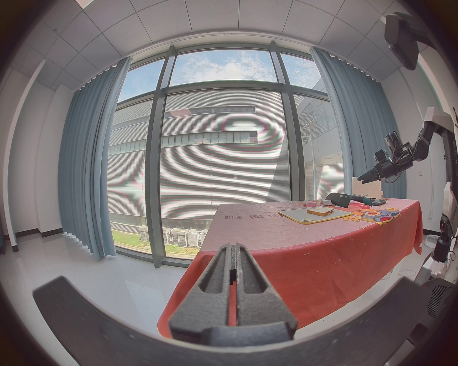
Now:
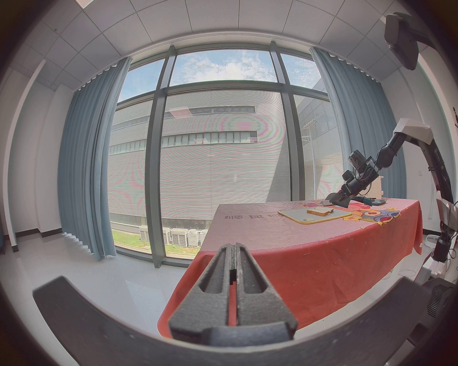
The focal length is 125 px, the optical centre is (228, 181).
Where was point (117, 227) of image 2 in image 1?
[117, 227]
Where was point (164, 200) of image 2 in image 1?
[164, 200]
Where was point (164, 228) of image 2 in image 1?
[164, 228]
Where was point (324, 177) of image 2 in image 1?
[324, 177]
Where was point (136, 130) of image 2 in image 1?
[136, 130]
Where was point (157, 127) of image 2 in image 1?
[157, 127]
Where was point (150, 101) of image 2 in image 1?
[150, 101]
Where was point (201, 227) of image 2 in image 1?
[201, 227]
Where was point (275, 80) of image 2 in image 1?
[275, 80]
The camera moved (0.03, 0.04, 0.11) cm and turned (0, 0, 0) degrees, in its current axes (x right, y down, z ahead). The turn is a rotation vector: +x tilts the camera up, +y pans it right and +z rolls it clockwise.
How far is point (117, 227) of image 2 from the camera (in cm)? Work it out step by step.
Same point in image 1: (117, 227)
Lens distortion: too large to triangulate
Depth by eye: about 119.6 cm
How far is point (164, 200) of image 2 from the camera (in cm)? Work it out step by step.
Same point in image 1: (164, 200)
Lens distortion: small
Corrected for the turn = (164, 200) rotated by (0, 0, 0) degrees = (164, 200)
Disparity in x = 164 - 164 = 0 px, too small to triangulate
Depth by eye: about 121.1 cm
